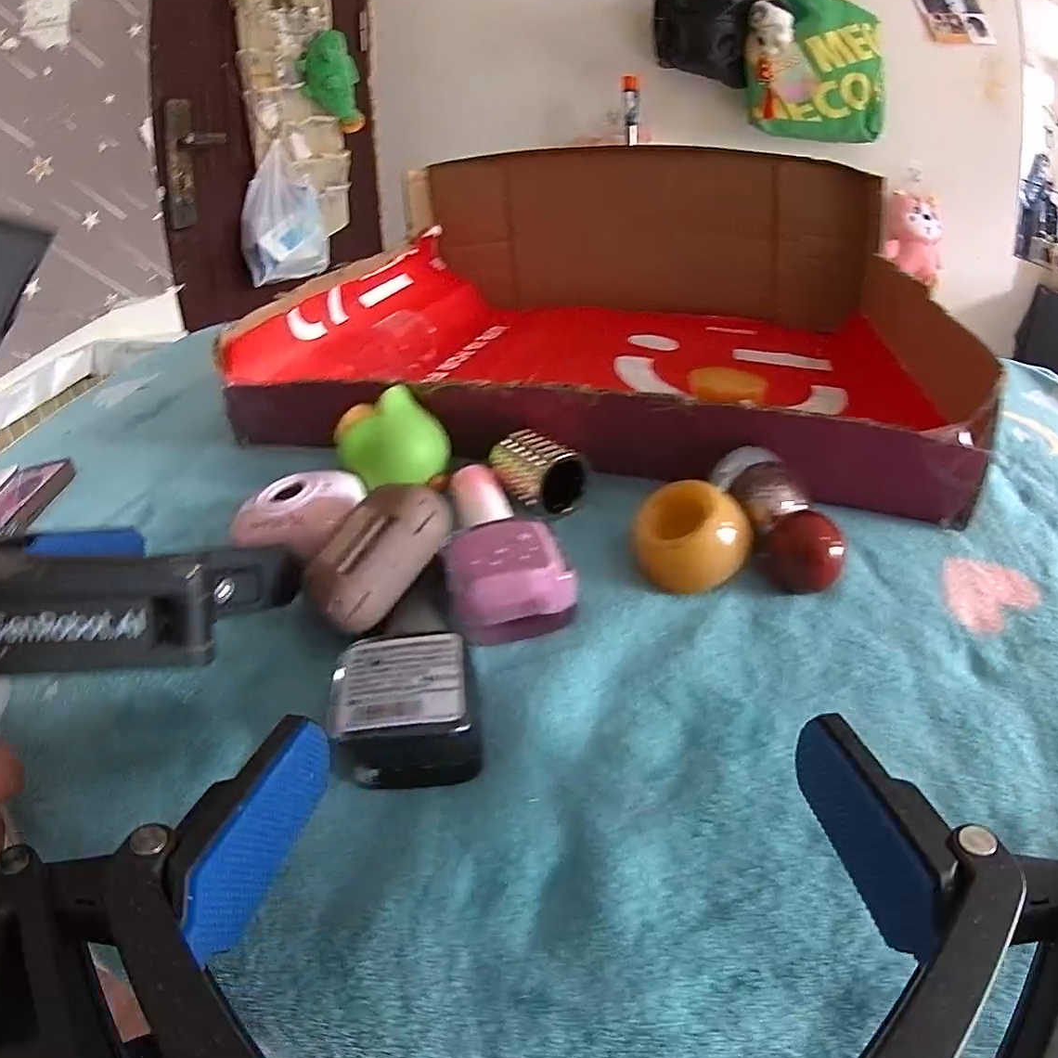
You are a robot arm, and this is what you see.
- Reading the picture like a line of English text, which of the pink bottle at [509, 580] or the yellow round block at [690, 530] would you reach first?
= the pink bottle
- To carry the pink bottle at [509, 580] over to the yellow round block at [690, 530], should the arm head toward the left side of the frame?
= no
